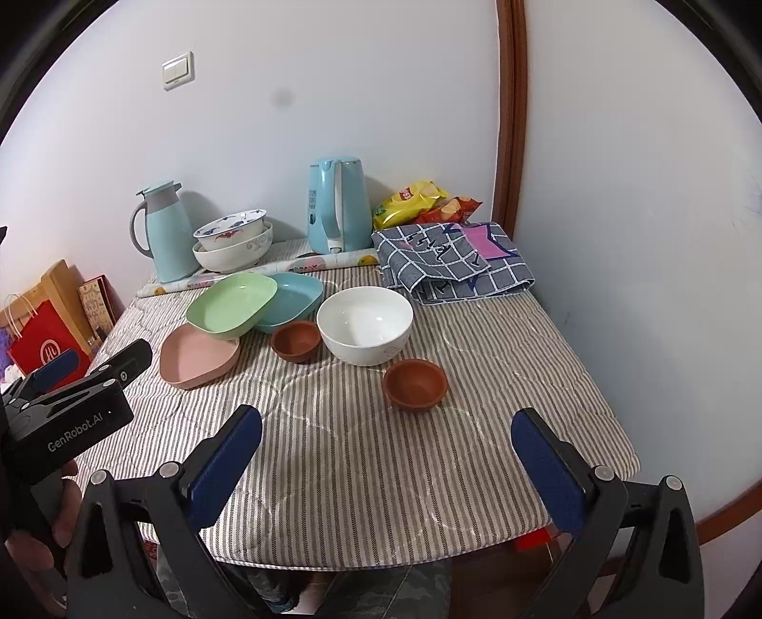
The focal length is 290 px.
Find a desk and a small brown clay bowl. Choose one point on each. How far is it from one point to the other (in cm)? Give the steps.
Desk: at (362, 500), depth ≈ 24.6 cm
Small brown clay bowl: at (414, 383), depth ≈ 34.4 cm
Offset across the image ≈ 11.5 cm
Depth offset = 34.4 - 24.6 = 9.8 cm
Straight-line distance = sqrt(offset across the image^2 + depth offset^2) = sqrt(11.5^2 + 9.8^2) = 15.1 cm
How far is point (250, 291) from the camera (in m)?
0.45
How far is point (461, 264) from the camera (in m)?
0.51
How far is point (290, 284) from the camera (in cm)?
51.4
